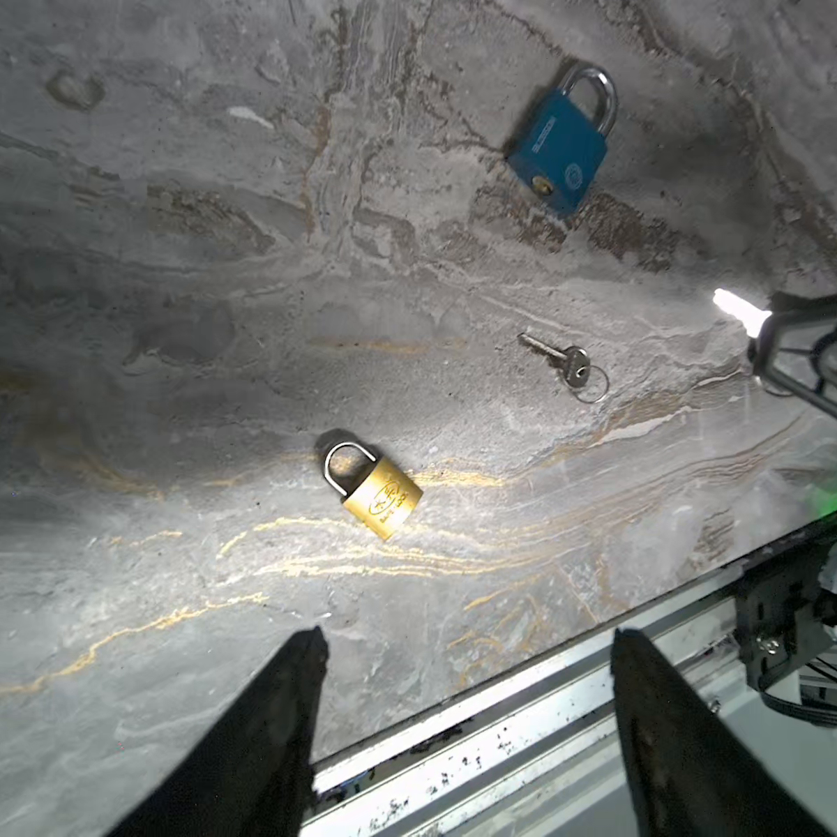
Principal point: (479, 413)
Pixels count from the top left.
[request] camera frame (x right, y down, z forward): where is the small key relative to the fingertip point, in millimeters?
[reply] (51, -66, 137)
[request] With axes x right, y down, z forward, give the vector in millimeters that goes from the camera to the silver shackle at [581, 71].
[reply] (52, -139, 218)
